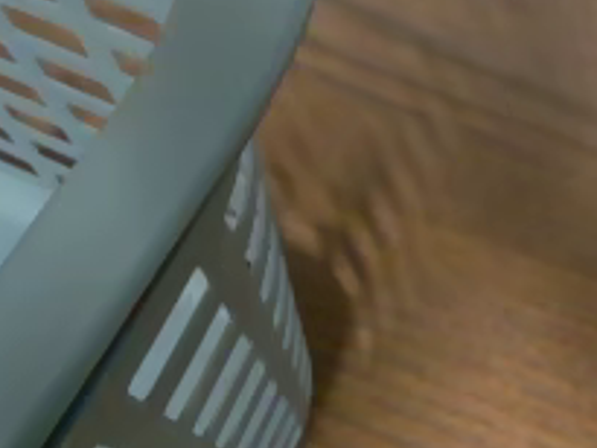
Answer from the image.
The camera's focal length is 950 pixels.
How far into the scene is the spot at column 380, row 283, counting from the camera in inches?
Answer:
approx. 16.1 in
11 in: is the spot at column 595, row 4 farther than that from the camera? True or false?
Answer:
true
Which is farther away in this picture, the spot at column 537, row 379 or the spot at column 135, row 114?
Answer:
the spot at column 537, row 379
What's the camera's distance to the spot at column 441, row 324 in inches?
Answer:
approx. 15.6 in
